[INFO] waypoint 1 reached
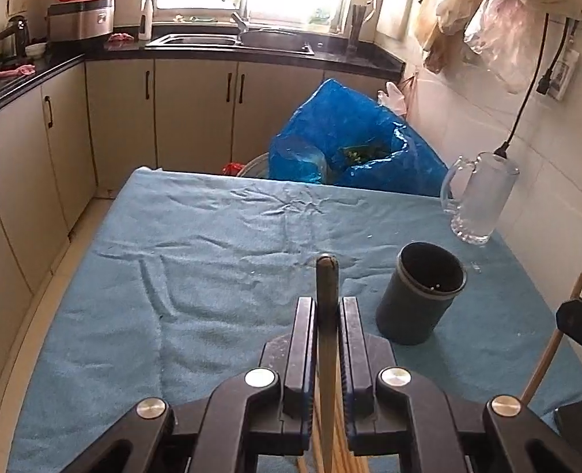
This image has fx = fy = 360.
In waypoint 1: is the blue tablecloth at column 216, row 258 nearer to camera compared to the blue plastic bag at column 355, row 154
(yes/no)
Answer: Yes.
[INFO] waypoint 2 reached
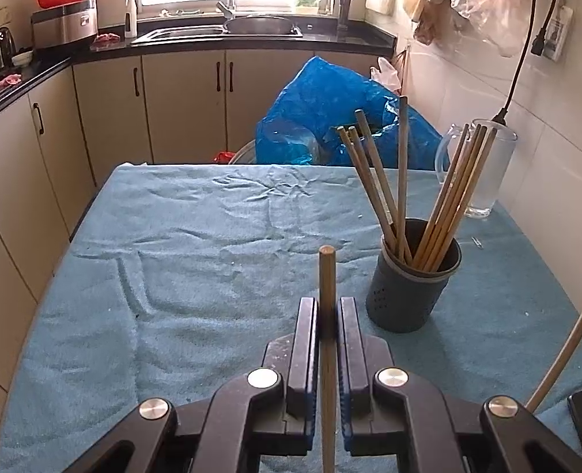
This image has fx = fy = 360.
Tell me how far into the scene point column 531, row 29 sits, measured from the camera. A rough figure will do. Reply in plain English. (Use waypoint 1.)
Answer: Measured from the camera, point column 531, row 29 is 54 cm away.
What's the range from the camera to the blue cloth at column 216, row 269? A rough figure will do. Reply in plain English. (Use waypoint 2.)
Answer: Along the camera's viewing axis, the blue cloth at column 216, row 269 is 42 cm out.
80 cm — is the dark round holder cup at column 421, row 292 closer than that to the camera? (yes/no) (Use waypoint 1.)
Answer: Yes.
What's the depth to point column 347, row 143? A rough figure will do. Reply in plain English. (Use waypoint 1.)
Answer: Point column 347, row 143 sits 90 cm from the camera.
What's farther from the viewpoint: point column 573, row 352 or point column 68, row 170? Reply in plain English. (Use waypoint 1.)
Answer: Of the two, point column 573, row 352 and point column 68, row 170, the farther is point column 68, row 170.
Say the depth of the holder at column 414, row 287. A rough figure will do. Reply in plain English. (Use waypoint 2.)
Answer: Seen from the camera, the holder at column 414, row 287 lies at a depth of 31 cm.
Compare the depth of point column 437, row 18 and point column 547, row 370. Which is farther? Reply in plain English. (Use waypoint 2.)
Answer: Comparing point column 437, row 18 with point column 547, row 370, the object at greater depth is point column 437, row 18.
